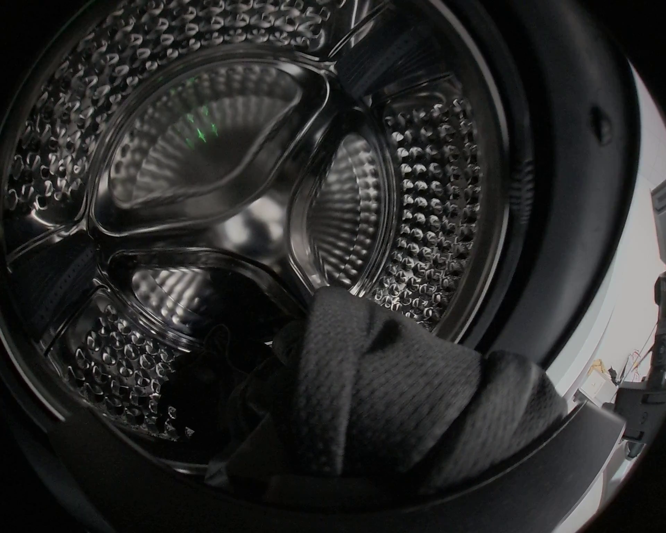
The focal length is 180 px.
Looking through the camera, the drum at column 417, row 208 is about 0.281 m away.
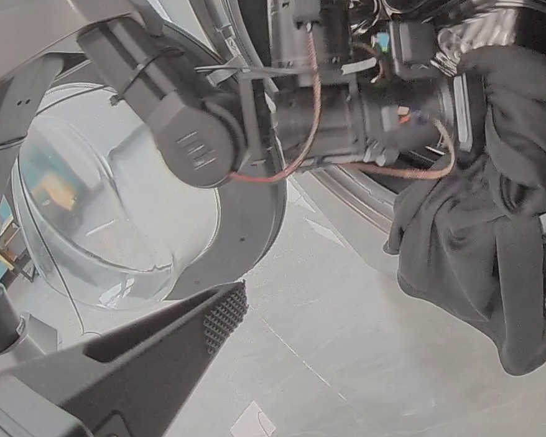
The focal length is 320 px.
Looking through the camera, the surface at column 488, row 18 is about 0.307 m away.
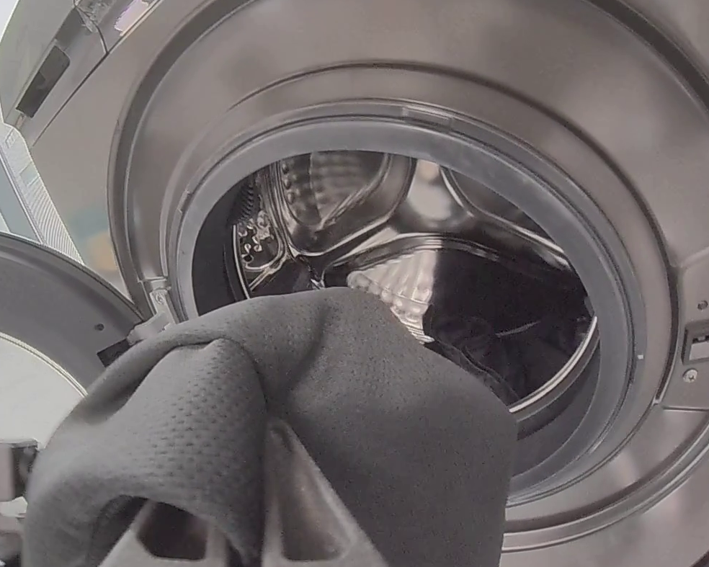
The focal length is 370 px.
Looking through the camera, the surface at column 312, row 235 is about 0.580 m away.
